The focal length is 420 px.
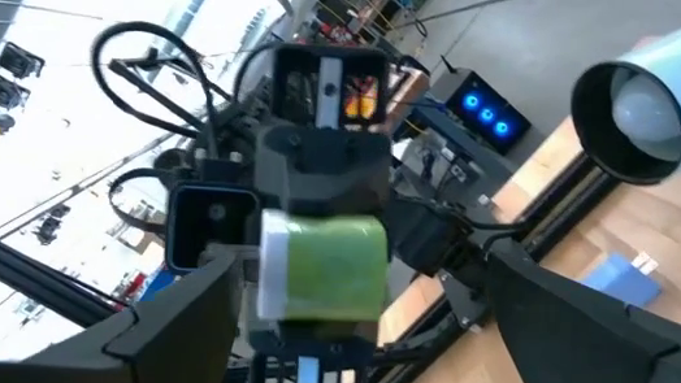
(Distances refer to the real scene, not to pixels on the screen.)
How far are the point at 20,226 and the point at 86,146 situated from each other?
0.99 meters

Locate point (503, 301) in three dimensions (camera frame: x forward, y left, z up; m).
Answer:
(0.099, -0.038, -0.026)

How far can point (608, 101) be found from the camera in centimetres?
38.6

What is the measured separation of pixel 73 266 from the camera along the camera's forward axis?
4.29m

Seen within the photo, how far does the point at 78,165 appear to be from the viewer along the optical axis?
14.136 feet

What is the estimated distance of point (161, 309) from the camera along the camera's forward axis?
2.85 inches

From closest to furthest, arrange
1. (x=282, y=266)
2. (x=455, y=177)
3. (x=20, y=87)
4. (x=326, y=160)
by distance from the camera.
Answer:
(x=282, y=266)
(x=326, y=160)
(x=455, y=177)
(x=20, y=87)

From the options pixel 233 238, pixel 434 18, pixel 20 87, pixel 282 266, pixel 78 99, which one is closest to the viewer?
pixel 282 266

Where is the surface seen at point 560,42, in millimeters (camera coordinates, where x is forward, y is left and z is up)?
(2745, -1409, 955)

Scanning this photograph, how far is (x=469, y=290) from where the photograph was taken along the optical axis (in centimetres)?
56.9

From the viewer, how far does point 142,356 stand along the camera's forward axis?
60 mm

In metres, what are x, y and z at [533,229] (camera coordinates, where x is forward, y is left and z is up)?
(0.560, -0.254, -0.050)

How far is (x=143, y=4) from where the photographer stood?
13.546 feet

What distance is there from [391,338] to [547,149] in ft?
1.28

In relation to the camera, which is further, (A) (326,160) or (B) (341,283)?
(A) (326,160)

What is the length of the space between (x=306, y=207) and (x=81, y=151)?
4.95m

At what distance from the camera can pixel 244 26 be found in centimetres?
475.5

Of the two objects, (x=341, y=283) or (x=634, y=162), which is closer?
(x=341, y=283)

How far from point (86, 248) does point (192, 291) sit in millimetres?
5084

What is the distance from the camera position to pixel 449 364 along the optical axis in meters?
0.56

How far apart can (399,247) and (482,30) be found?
14.101 ft

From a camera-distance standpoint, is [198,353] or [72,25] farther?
[72,25]

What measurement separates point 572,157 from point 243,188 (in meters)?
0.54
